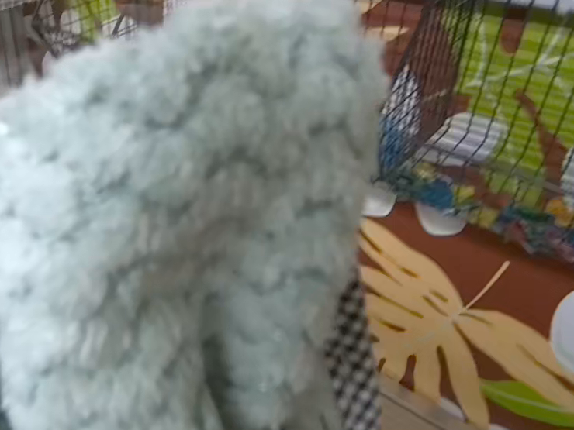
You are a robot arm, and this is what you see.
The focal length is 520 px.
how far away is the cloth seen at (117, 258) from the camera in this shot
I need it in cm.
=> Approximately 6 cm
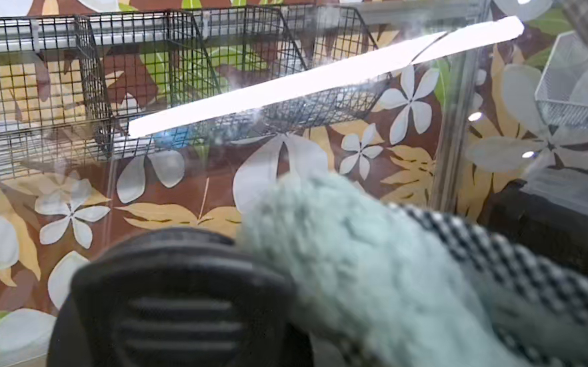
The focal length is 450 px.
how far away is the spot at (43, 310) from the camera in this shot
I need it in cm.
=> Approximately 57 cm
